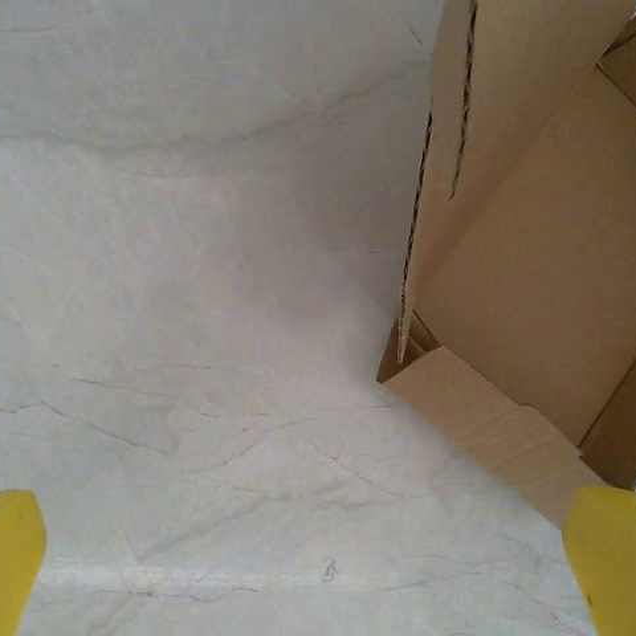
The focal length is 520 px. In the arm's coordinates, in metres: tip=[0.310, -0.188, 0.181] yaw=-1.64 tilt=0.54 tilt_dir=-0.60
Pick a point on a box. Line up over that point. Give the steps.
Box: at (563, 325)
Where the gripper would land: (202, 396)
Gap right in the picture: about 0.204 m
Gap up in the picture: about 0.033 m
Picture right, in the arm's axes = (cos(yaw), sin(yaw)) = (cos(-1.64), sin(-1.64)) = (-0.069, -0.998)
Picture up, in the arm's axes = (-sin(yaw), cos(yaw)) = (0.998, -0.069)
Move = gap right * picture right + gap up * picture up = 0.204 * (-0.069, -0.998) + 0.033 * (0.998, -0.069) = (0.019, -0.206) m
Target = tip + move = (0.310, -0.188) + (0.019, -0.206) = (0.329, -0.394) m
Length of the move = sqrt(0.019^2 + (-0.206)^2) = 0.207 m
Lined up before the move (within 0.02 m)? 0.207 >= 0.02, so no
